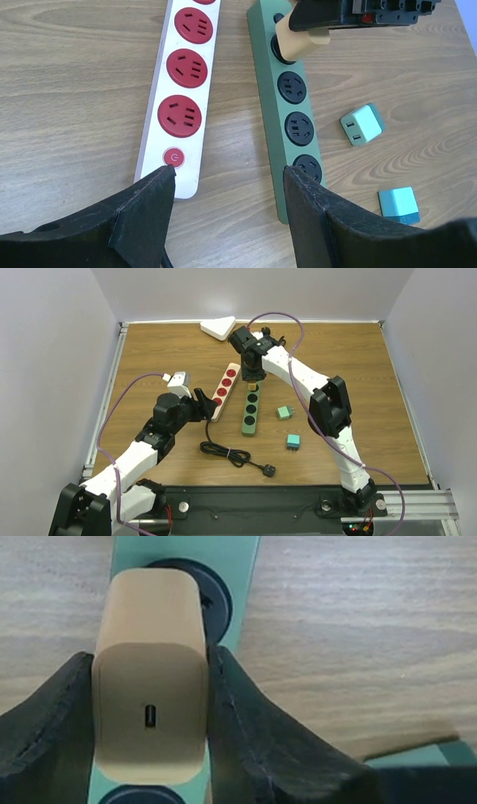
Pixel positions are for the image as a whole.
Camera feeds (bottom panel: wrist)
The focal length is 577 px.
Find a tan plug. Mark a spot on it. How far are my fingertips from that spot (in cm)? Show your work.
Where the fingertips would meet: pixel (152, 662), depth ≈ 14.9 cm
Tan plug: pixel (154, 635), depth ≈ 13.5 cm
Ahead = object depth - fingertip depth = 13.5 - 14.9 = -1.4 cm
Right of the fingertips ≈ 0.1 cm
Down from the fingertips ≈ -0.8 cm
Total distance = √(ahead² + right² + down²) = √((-1.4)² + 0.1² + (-0.8)²) = 1.6 cm
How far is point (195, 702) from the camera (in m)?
0.137
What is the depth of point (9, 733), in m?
0.092
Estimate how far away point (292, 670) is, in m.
0.232
